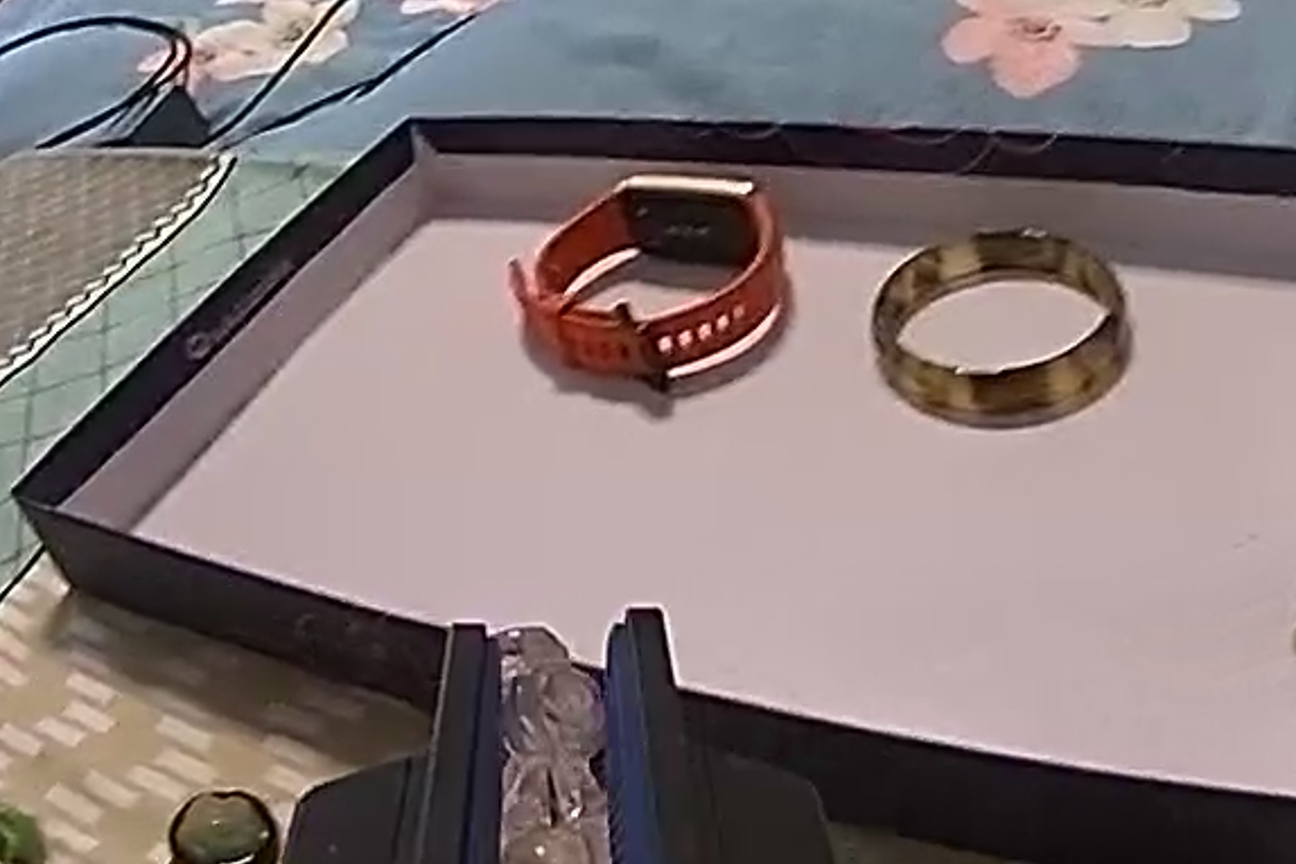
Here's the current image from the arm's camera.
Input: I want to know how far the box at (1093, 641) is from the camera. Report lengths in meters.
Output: 0.241m.
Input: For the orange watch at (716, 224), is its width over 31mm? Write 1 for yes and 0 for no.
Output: 1
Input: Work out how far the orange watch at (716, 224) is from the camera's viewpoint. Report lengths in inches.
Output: 14.4in.
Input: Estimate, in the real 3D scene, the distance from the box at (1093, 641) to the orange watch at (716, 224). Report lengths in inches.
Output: 6.4in.
